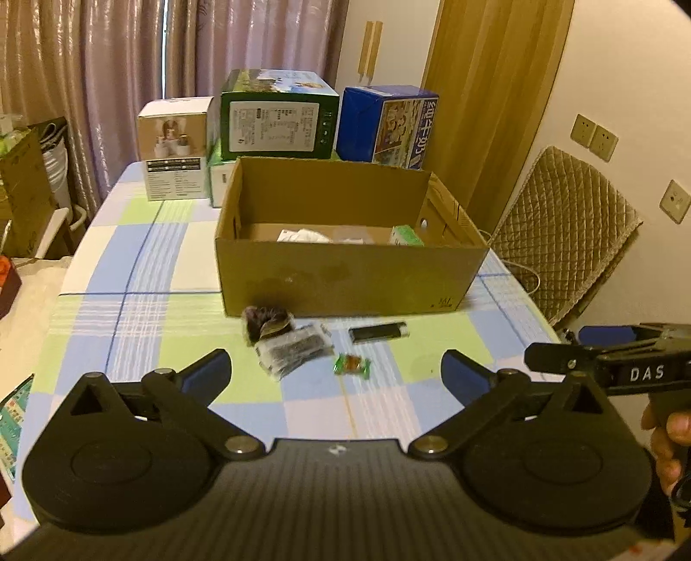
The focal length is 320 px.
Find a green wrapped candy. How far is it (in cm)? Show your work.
Position in the image: (352, 365)
Edge pixels: (334, 363), (370, 368)
Apparent size = √((370 - 334)² + (368 - 363)²) = 36 px
Actual size ≈ 4.4 cm
Distance from the camera = focal length × actual size / apparent size = 320 × 4.4 / 36 = 39.1 cm
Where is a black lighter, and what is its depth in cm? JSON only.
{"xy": [378, 332], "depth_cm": 41.9}
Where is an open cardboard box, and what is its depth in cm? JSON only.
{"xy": [345, 276], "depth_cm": 37.9}
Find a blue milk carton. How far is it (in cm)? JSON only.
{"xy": [386, 125], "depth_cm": 58.3}
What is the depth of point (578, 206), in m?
0.743
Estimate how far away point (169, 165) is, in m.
0.527
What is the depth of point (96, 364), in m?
0.308
